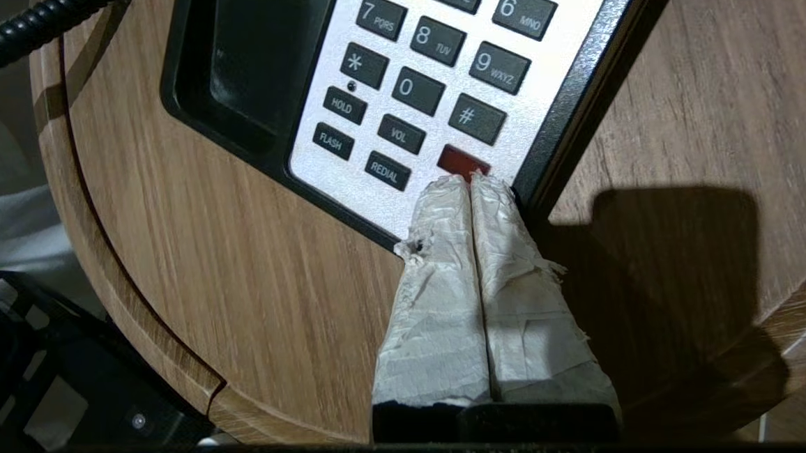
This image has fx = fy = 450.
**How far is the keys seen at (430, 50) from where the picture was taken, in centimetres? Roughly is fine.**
About 13 cm from the camera.

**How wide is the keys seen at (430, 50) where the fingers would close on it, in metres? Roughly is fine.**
Best guess: 0.01 m.

